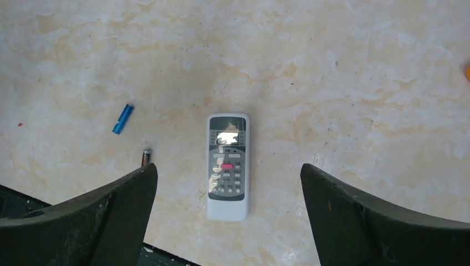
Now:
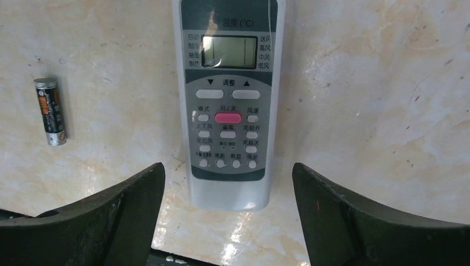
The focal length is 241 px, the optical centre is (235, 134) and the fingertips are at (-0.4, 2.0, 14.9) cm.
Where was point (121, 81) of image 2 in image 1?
[179, 151]
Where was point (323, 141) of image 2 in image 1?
[276, 182]
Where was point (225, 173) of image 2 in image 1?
[224, 196]
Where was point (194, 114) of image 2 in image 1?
[211, 165]
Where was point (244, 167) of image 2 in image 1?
[234, 192]
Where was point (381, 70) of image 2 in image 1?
[296, 147]
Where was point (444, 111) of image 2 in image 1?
[332, 166]
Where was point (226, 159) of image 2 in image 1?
[225, 187]
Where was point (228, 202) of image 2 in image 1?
[226, 214]
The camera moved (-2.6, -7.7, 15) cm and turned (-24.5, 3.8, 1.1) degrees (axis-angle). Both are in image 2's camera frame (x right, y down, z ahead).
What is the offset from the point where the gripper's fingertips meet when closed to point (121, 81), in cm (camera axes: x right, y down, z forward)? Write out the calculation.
In image 1: (179, 151)
Lens distortion: small
Without the rotation = (179, 151) rotated by (24.5, -3.8, -1.1) degrees = (157, 45)
Shift in x = 157 − 121 = 36 px
Pixels from centre = 157 − 235 = -78 px
Depth = (focal length × move right − pixels from centre × move ahead) ÷ shift = (241 × (-2.6) − (-78) × 15) ÷ 36 = (-626.6 − (-1170)) ÷ 36 = 543.4 ÷ 36 = 15.1 cm
Right of the camera = (x − centre x) × depth ÷ focal length = (121 − 235) × 15.1 ÷ 241 = -7.1 cm
Down from the camera = (y − centre y) × depth ÷ focal length = (81 − 134) × 15.1 ÷ 241 = -3.3 cm
Offset = (right, down, depth) − fingertips = (-7.1, -3.3, 15.1) − (-0.4, 2.0, 14.9) = (-6.7, -5.3, 0.2) cm
Is that point where the fingertips would close? no
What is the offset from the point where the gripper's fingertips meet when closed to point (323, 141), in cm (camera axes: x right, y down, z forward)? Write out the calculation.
In image 1: (276, 182)
Lens distortion: small
Without the rotation = (276, 182) rotated by (24.5, -3.8, -1.1) degrees = (260, 77)
Shift in y = 77 − 141 = -64 px
Pixels from centre = 77 − 134 = -57 px
Depth = (focal length × move down − pixels from centre × move ahead) ÷ shift = (241 × (-7.7) − (-57) × 15) ÷ (-64) = (-1855.7 − (-855)) ÷ (-64) = -1000.7 ÷ (-64) = 15.6 cm
Right of the camera = (x − centre x) × depth ÷ focal length = (323 − 235) × 15.6 ÷ 241 = 5.7 cm
Down from the camera = (y − centre y) × depth ÷ focal length = (141 − 134) × 15.6 ÷ 241 = 0.5 cm
Offset = (right, down, depth) − fingertips = (5.7, 0.5, 15.6) − (-0.4, 2.0, 14.9) = (6.1, -1.5, 0.7) cm
Is that point where the fingertips would close? no
